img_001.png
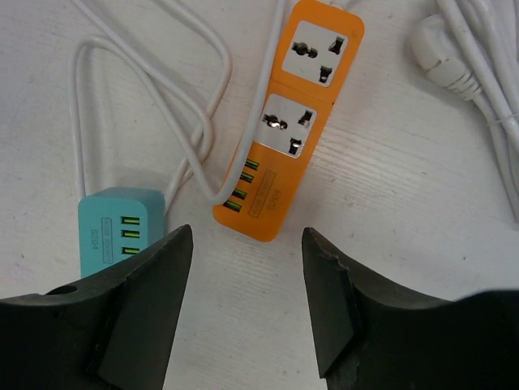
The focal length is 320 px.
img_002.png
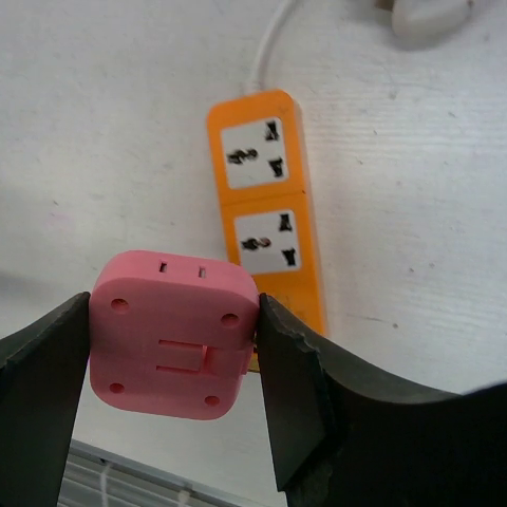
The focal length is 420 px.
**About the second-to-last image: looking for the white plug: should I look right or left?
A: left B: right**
B

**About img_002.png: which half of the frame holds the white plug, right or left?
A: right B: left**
A

